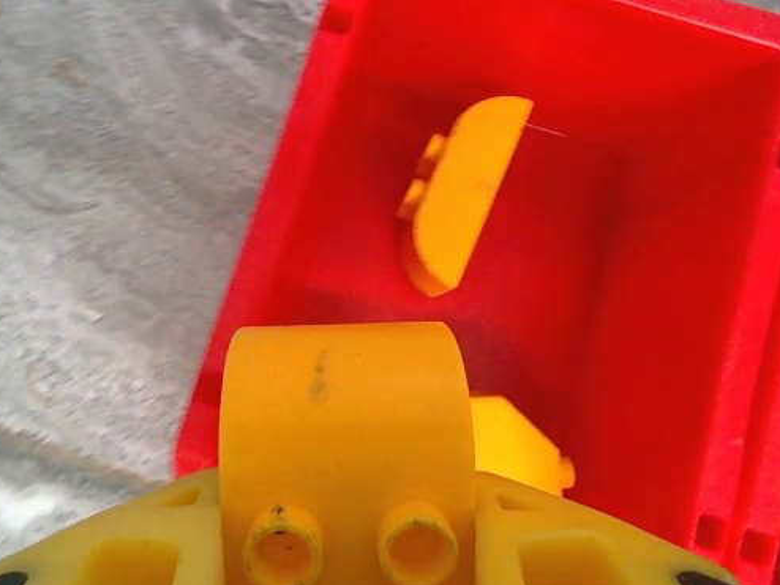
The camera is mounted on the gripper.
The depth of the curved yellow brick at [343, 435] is 0.073 metres.
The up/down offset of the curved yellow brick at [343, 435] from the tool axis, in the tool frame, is 0.024 metres up.
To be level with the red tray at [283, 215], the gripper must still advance 0.062 metres.
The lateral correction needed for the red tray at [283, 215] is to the left.
